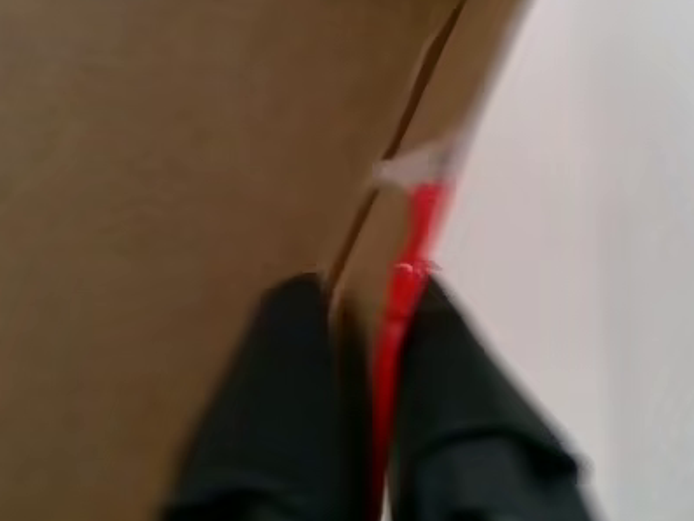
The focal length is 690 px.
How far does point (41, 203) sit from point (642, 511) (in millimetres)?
164

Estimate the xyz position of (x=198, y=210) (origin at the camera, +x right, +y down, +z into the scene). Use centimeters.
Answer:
(-2.8, -0.9, 12.8)

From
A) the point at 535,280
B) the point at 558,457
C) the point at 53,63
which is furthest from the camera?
the point at 535,280

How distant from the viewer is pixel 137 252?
0.409 ft

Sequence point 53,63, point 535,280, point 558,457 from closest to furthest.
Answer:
point 558,457, point 53,63, point 535,280

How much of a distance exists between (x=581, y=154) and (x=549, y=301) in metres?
0.040

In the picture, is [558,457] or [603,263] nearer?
[558,457]

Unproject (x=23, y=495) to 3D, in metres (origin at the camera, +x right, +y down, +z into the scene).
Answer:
(-0.055, 0.040, 0.115)

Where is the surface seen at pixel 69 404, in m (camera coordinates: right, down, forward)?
(-0.049, 0.025, 0.119)

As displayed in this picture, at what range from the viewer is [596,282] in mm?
184

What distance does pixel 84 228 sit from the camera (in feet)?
0.400

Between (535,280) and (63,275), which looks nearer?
(63,275)

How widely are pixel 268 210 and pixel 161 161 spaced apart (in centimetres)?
2.2

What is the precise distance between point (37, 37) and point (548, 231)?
13.0 cm

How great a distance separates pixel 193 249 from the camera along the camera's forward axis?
12.8 centimetres

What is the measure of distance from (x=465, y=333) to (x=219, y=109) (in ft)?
0.261

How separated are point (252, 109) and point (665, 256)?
4.69 inches

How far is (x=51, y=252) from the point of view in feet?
0.393

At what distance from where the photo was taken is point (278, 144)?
0.438ft

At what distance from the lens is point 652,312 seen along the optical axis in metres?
0.186

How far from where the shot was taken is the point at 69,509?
115 mm

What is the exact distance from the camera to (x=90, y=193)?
122mm

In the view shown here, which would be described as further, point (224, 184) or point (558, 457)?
point (224, 184)
